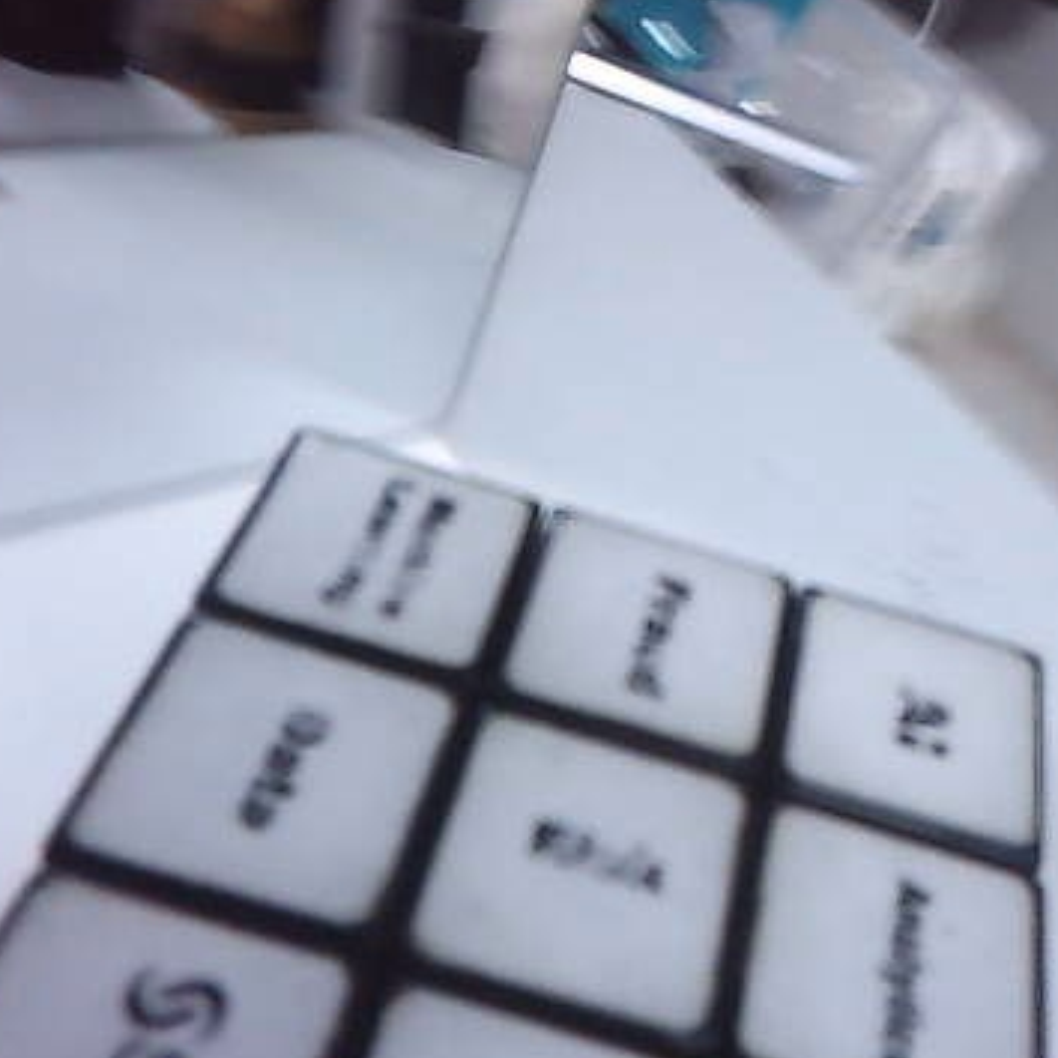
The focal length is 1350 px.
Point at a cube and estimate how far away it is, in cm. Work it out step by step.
Location: (539, 877)
Edge pixels: (446, 830), (724, 914)
Size in the image = √((724 − 446)² + (914 − 830)²) = 290 px
Physical size ≈ 1.7 cm
Depth = focal length × physical size / size in the image = 1350 × 1.7 / 290 = 7.9 cm
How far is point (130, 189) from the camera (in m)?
0.28
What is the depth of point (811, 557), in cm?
32.0
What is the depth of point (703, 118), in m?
0.48
